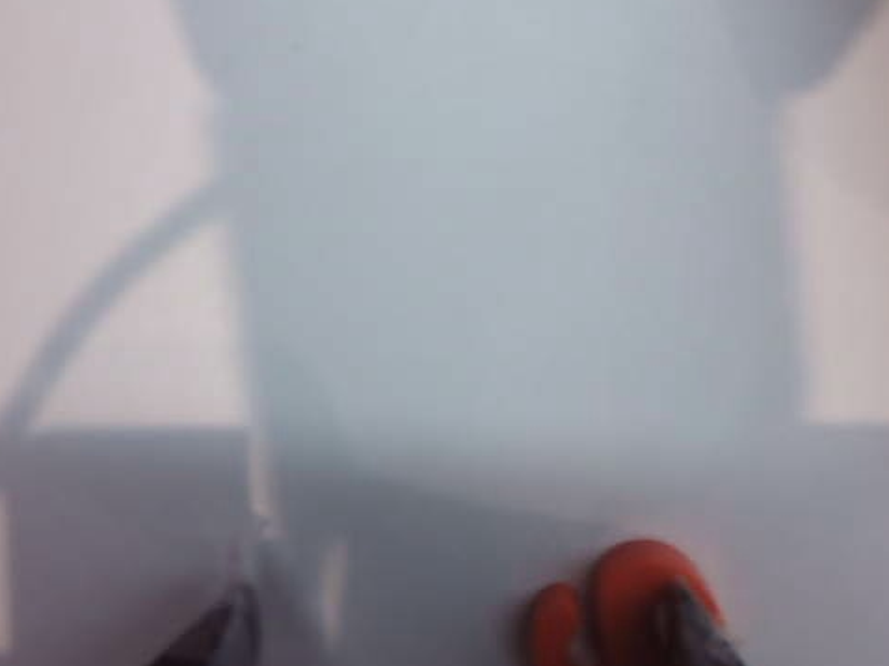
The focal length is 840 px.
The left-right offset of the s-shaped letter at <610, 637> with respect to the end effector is 1.8 cm right.
